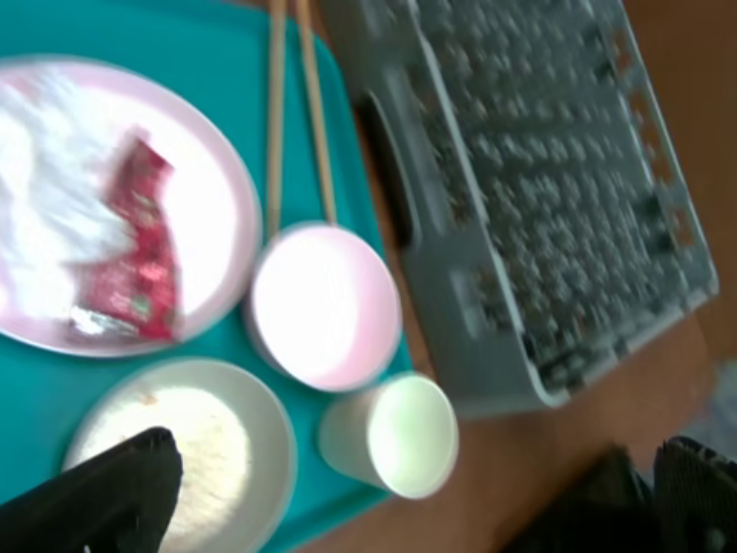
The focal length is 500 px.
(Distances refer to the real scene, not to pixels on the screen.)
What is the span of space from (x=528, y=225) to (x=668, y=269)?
0.308 metres

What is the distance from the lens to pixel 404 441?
0.346 meters

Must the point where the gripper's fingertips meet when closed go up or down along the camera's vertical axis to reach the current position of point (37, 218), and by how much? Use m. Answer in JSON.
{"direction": "up", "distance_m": 0.067}

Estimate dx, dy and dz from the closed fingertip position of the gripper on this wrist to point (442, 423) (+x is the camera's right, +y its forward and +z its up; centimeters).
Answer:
(4.4, 25.2, -6.9)

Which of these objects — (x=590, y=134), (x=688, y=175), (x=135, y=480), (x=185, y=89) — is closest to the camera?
(x=135, y=480)

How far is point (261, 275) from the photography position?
1.124ft

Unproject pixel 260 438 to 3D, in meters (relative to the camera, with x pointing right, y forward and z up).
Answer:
(-0.070, 0.336, -0.107)

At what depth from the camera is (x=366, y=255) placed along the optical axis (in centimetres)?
39.3

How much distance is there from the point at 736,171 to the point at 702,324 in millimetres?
271

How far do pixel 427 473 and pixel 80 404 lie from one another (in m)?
0.217

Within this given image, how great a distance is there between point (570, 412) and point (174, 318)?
1.495 feet

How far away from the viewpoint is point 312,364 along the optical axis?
0.379 meters

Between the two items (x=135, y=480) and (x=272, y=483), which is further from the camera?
(x=272, y=483)

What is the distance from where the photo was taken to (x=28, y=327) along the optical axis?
0.952ft

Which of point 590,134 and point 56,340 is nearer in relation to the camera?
point 56,340

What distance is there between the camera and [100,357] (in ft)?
1.021

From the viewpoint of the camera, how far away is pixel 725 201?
2.528ft

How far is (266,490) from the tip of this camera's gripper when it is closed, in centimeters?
26.0

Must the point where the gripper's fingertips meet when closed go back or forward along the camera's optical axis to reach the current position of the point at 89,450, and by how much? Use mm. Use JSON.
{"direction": "forward", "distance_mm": 193}

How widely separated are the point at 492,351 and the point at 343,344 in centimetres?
12.7

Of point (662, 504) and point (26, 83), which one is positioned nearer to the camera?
point (662, 504)

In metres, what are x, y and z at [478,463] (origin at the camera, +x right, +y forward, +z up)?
(0.105, 0.467, -0.179)

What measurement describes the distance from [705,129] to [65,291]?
91.0cm

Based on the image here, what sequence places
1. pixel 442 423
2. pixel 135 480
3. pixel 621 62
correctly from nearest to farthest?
pixel 135 480 → pixel 442 423 → pixel 621 62

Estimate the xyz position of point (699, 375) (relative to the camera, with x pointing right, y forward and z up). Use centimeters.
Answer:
(56.7, 79.7, -17.0)

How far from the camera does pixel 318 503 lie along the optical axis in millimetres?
370

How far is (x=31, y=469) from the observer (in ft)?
0.934
